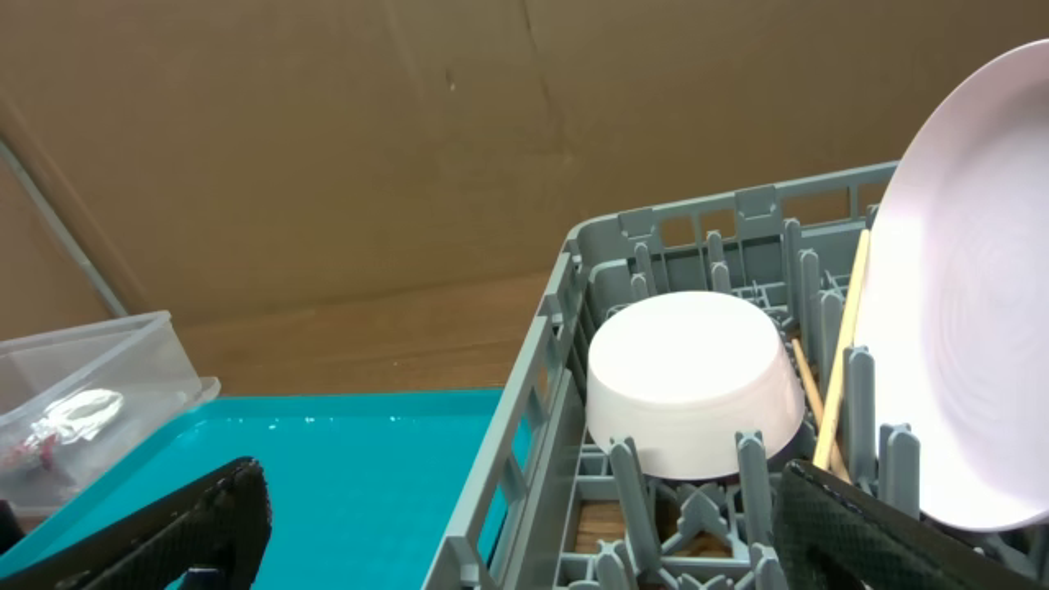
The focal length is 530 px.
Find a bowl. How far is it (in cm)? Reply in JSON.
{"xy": [697, 385], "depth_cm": 24.7}
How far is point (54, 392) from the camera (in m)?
0.462
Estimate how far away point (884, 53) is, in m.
0.480
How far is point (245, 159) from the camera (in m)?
0.701
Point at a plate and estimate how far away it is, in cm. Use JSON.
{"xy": [967, 295], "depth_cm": 24.0}
